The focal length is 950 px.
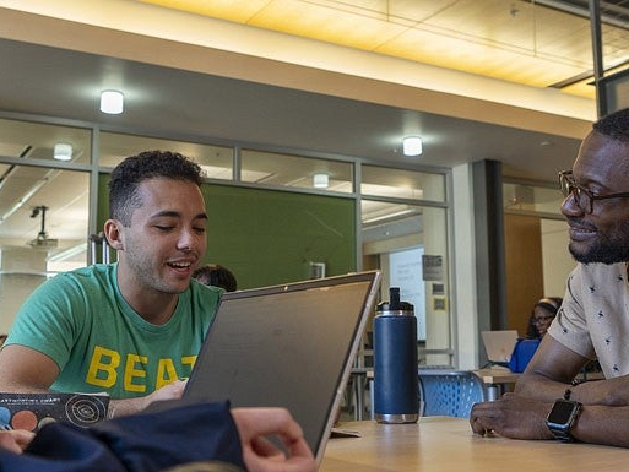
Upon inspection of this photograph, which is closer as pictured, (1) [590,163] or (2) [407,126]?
(1) [590,163]

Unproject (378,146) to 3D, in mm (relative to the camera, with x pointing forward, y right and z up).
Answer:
(8395, 562, 792)

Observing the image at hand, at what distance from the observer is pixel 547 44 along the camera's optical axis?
7.92 m

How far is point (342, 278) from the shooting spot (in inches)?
42.8

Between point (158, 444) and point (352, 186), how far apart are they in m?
8.21

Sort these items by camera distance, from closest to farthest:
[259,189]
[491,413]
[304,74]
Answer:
[491,413], [304,74], [259,189]

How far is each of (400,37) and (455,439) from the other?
250 inches

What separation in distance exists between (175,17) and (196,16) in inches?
6.8

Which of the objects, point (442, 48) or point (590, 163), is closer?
point (590, 163)

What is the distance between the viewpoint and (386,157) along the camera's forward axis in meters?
8.90

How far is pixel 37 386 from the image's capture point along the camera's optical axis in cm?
185

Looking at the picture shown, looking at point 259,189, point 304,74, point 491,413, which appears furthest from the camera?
point 259,189

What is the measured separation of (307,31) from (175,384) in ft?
20.1

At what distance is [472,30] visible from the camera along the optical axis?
24.4 ft

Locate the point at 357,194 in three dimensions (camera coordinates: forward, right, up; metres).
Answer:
(8.75, 0.39, 0.38)

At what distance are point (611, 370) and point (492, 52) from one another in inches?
257

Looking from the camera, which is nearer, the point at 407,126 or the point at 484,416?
the point at 484,416

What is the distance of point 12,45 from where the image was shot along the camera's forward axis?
5.60 metres

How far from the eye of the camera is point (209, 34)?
688 centimetres

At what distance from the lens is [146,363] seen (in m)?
2.02

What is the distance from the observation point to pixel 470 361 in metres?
8.96

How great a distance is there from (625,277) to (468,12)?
5.71 meters

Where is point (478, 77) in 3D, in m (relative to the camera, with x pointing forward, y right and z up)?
(8.39, 1.45, 1.40)
